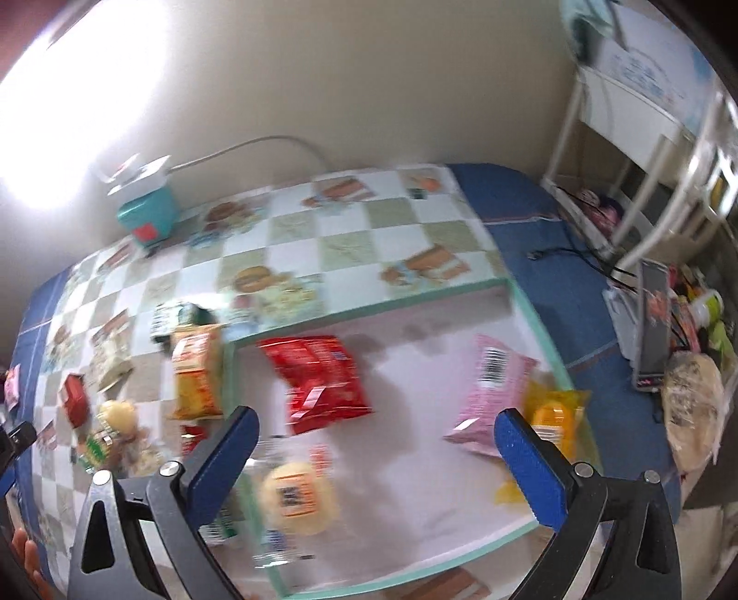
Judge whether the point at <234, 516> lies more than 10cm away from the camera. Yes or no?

yes

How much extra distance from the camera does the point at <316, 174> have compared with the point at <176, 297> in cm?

roughly 10.8cm

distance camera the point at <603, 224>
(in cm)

roughly 42.5cm

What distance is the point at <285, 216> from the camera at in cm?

roughly 36.4cm

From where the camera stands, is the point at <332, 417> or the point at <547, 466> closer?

the point at <547, 466>

